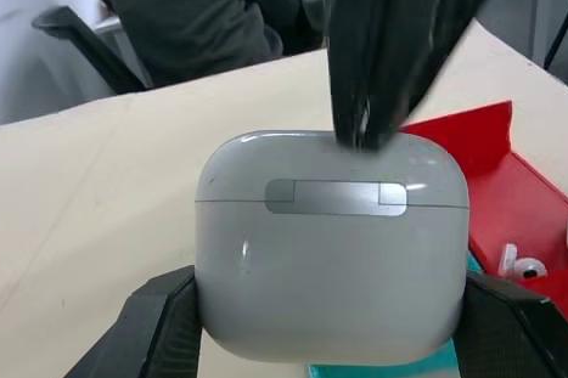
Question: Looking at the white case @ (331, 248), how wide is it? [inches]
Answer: ~2.1 in

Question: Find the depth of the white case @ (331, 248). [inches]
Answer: ~3.4 in

